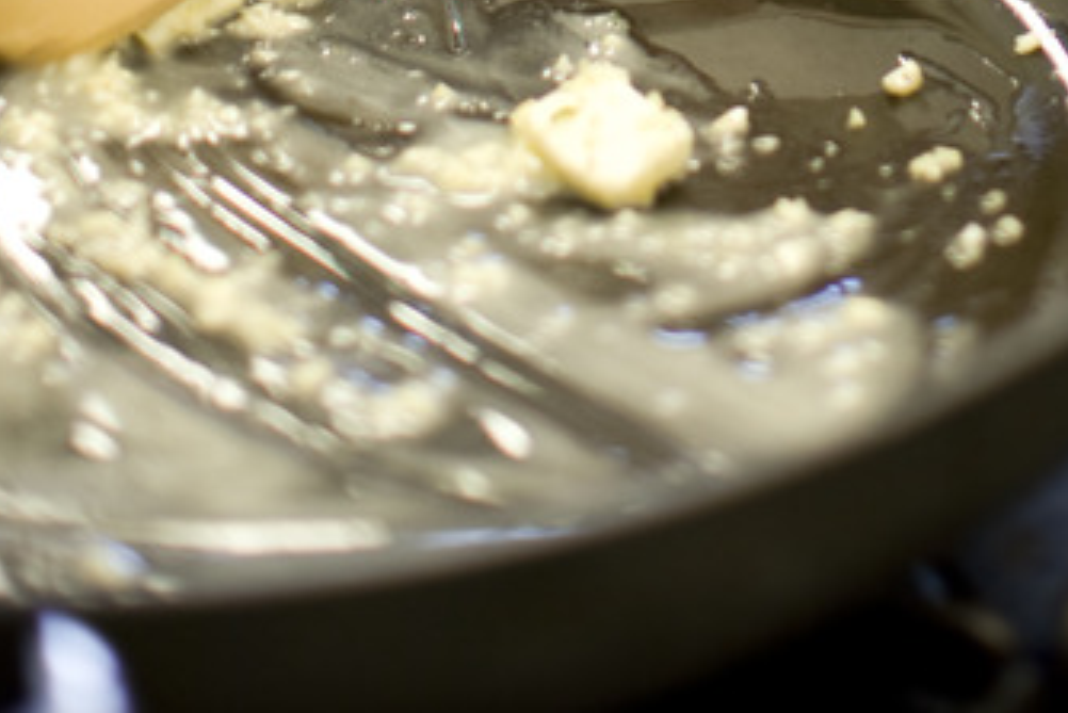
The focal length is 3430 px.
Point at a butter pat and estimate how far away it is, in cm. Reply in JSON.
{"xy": [605, 139], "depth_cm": 63.9}
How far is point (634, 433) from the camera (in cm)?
58.9
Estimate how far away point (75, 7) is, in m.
0.663
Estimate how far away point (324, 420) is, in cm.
59.2
